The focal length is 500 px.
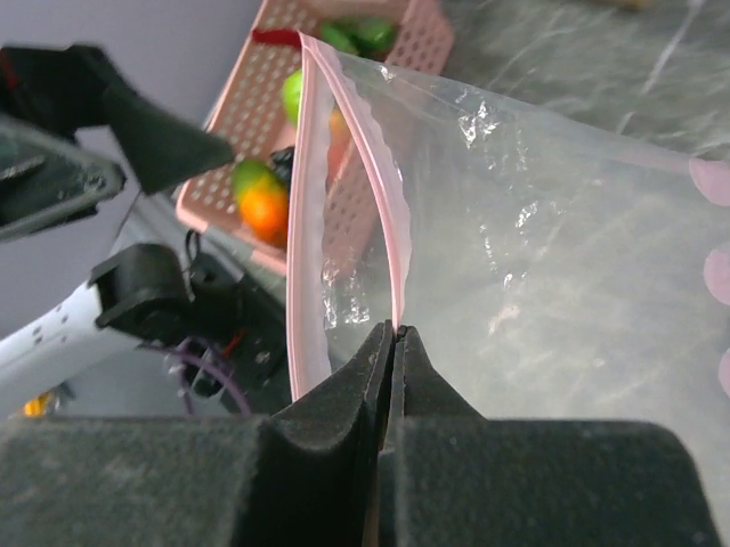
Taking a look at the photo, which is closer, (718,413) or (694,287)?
(718,413)

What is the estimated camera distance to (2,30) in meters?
0.575

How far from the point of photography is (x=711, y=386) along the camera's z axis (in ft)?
1.006

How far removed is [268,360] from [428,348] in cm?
18.7

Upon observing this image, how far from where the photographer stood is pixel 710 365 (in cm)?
30.9

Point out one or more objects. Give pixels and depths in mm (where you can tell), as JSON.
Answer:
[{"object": "green apple", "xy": [290, 91]}, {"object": "pink zipper", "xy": [388, 194]}, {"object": "green-orange mango", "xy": [260, 202], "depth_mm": 515}, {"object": "zip-top bag", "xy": [606, 261], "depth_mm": 362}]

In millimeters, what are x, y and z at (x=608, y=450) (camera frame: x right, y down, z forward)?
(16, 11, 30)

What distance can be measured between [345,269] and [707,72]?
0.326 m

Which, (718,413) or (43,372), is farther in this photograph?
(43,372)

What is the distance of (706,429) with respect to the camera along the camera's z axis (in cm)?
30.4

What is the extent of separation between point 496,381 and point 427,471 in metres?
0.386

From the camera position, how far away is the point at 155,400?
25.36 inches

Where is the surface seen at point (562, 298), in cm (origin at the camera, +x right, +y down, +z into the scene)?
(15.6, 1.9, 37.6)

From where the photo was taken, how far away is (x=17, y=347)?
483mm

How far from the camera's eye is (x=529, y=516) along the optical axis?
0.028 m

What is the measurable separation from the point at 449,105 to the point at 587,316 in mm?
235

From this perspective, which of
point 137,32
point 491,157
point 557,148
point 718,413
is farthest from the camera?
point 137,32

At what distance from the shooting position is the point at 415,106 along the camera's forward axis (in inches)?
18.28
